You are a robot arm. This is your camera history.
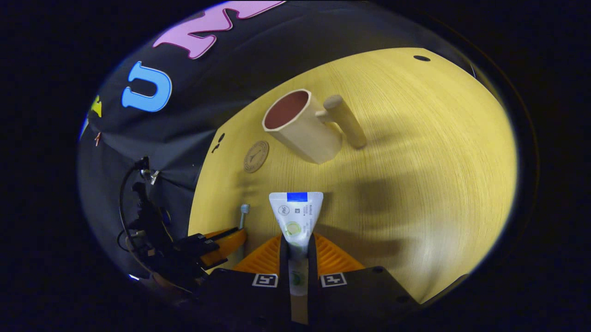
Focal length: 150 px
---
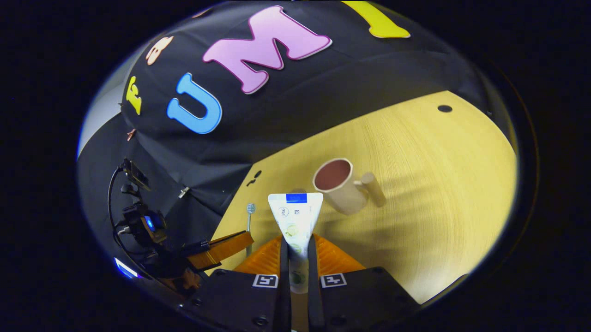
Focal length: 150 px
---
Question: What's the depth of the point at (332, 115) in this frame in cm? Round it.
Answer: 54

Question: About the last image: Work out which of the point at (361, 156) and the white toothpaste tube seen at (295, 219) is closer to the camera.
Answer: white toothpaste tube seen at (295, 219)

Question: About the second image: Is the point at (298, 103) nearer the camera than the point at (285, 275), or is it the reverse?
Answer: point at (285, 275)

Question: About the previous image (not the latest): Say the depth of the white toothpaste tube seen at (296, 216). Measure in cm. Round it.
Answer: 13

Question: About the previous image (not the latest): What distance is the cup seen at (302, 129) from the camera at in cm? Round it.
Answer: 17

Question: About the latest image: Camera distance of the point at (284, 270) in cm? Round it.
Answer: 8

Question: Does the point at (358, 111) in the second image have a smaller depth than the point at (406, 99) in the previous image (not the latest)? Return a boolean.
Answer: False

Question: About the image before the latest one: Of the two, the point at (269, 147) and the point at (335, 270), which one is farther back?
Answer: point at (269, 147)

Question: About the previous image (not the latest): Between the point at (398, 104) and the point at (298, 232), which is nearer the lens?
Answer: point at (298, 232)

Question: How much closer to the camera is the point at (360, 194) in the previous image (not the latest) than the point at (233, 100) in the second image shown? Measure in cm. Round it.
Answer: 33

